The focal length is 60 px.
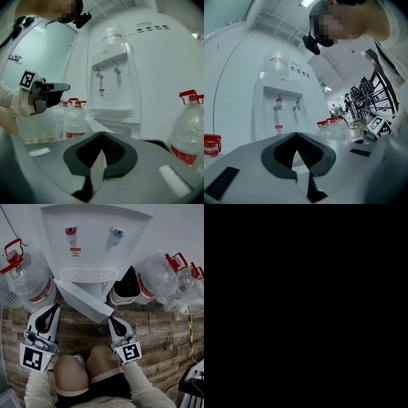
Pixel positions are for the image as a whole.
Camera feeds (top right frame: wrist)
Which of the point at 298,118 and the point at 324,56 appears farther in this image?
the point at 324,56

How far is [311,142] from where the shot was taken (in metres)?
0.063

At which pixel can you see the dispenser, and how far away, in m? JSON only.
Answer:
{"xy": [279, 104], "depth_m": 0.240}

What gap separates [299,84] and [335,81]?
6206mm

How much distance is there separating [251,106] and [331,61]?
15.009 feet

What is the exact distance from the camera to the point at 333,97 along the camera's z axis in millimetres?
6662

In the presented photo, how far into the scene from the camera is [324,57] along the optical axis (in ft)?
10.085

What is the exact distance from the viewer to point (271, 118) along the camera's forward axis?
0.772 feet

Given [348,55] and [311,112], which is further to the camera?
[348,55]

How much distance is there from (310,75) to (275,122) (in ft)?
4.625

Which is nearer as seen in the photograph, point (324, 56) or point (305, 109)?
point (305, 109)

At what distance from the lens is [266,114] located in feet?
0.730

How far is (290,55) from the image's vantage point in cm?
123.0

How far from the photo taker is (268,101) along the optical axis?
0.248m

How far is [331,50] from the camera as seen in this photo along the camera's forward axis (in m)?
2.685

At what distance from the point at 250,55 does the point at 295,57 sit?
3.579ft

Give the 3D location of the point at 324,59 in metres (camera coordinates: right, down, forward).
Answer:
(1.168, -2.505, 3.210)

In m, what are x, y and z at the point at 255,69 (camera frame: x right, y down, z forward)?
(-0.543, -0.365, 0.492)
